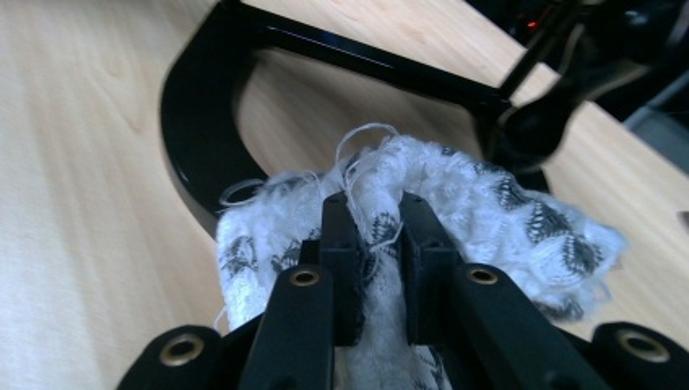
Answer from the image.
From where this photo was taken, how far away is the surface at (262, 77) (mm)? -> 253 mm
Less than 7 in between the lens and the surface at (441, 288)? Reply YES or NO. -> YES
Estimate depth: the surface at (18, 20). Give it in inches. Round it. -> 8 in
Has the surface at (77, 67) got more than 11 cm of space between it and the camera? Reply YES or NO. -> YES
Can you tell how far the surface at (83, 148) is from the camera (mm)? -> 172 mm
